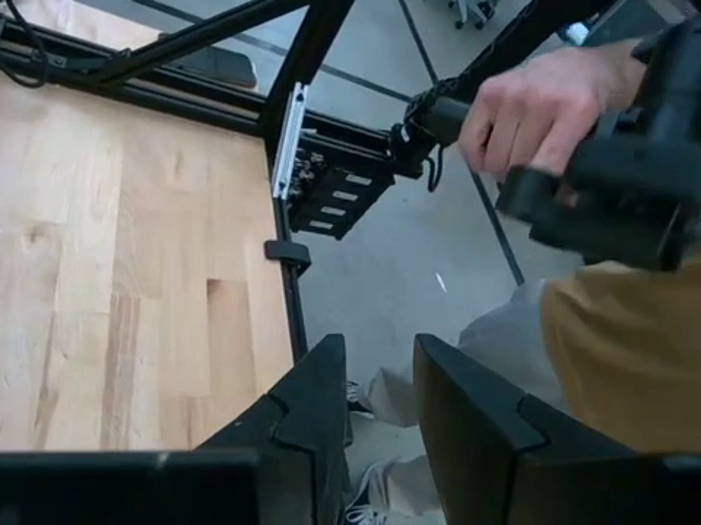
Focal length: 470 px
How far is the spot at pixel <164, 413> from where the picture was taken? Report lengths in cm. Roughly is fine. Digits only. 42
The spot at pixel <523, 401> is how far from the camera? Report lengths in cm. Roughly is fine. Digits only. 7
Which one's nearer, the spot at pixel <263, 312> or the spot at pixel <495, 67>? spot at pixel <263, 312>
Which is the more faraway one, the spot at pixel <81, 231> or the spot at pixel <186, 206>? spot at pixel <186, 206>
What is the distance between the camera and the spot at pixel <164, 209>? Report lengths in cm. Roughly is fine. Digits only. 54
